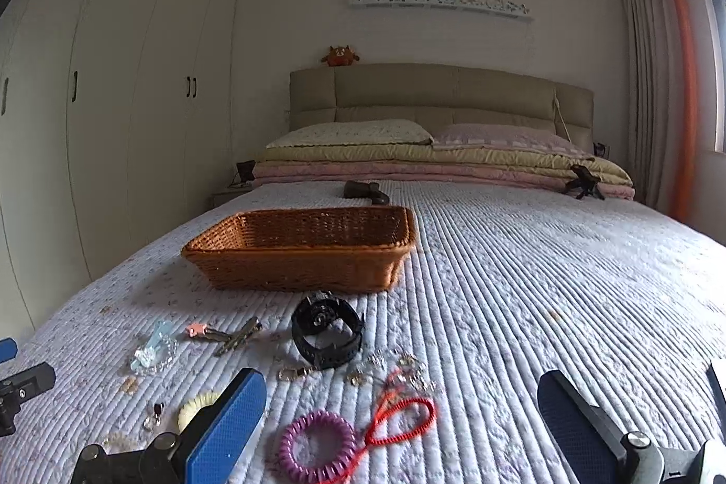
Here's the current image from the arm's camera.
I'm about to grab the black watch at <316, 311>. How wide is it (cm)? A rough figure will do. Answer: Around 7cm across.
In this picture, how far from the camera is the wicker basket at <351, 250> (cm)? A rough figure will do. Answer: The camera is 32cm from the wicker basket at <351, 250>.
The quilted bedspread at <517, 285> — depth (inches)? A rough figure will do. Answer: 16in, roughly.
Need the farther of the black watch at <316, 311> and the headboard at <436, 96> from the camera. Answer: I'd go with the headboard.
